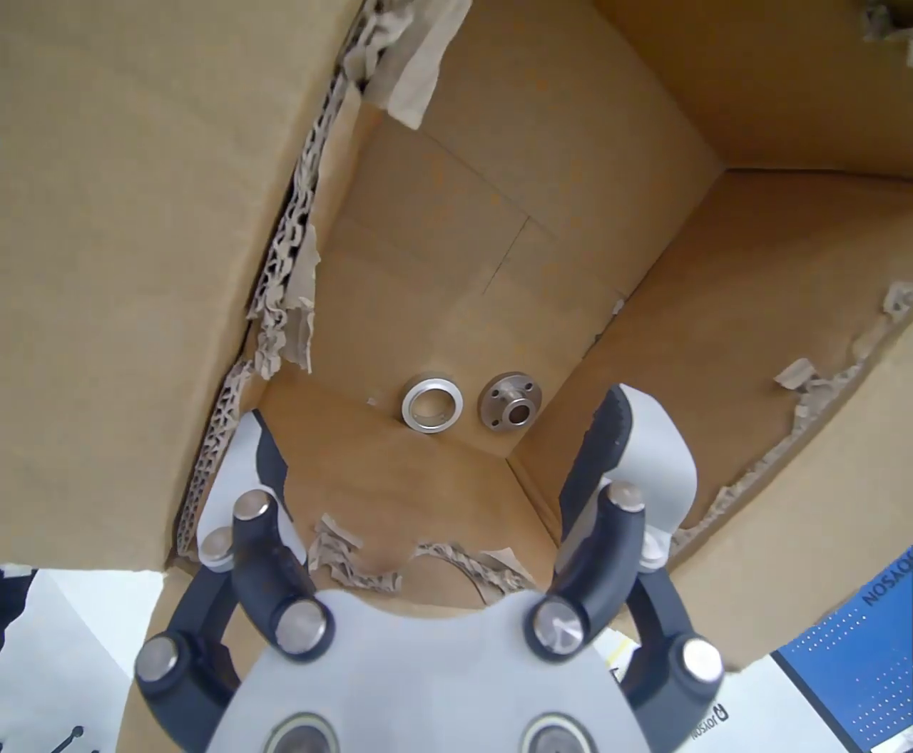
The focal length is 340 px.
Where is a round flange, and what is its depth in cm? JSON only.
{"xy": [511, 401], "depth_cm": 28.2}
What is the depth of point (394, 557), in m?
0.18
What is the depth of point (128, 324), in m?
0.07
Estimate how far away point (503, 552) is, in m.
0.21
